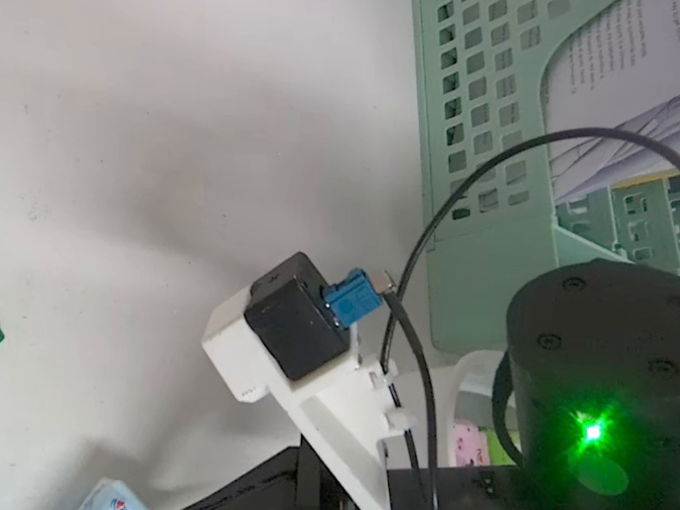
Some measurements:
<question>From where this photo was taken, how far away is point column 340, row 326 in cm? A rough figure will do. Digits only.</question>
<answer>26</answer>
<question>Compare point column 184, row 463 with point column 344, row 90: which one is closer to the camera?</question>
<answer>point column 184, row 463</answer>
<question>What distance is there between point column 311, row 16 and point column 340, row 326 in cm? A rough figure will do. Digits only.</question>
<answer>30</answer>
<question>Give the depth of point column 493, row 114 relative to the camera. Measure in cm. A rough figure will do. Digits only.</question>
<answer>52</answer>
